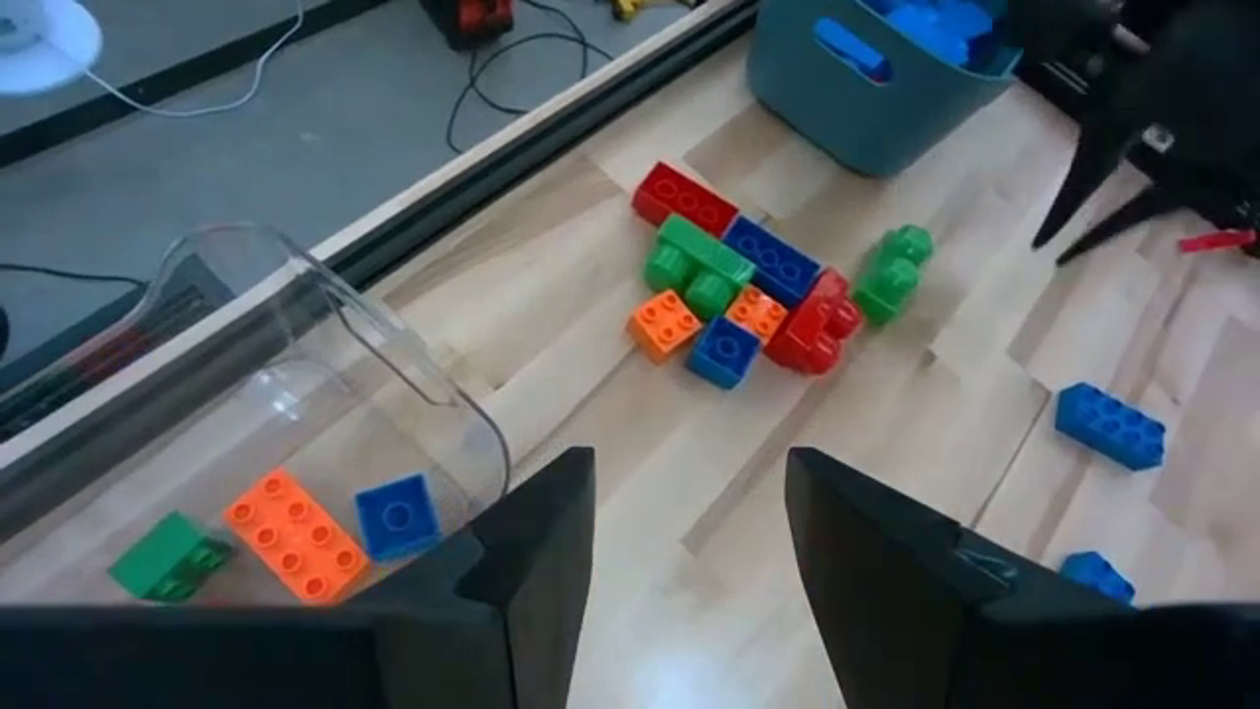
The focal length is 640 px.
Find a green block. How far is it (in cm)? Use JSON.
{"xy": [162, 558], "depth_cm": 26.1}
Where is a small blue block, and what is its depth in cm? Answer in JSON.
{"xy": [396, 515], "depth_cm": 30.2}
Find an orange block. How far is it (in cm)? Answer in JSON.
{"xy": [296, 530], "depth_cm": 28.9}
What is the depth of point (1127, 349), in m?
0.48
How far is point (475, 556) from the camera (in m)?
0.07
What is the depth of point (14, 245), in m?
1.15
